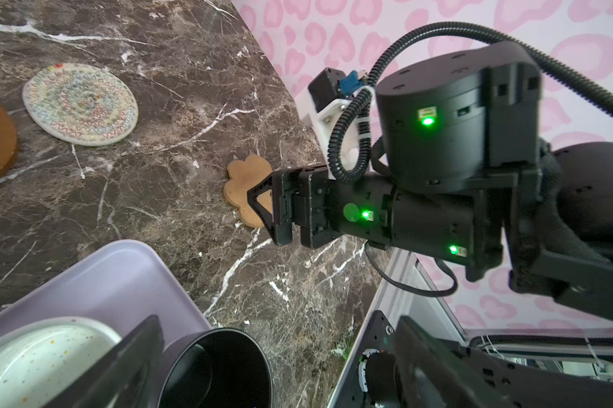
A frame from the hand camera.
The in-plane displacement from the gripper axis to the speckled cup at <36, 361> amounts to 195 mm to the left and 118 mm down.
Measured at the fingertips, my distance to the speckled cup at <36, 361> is 236 mm.
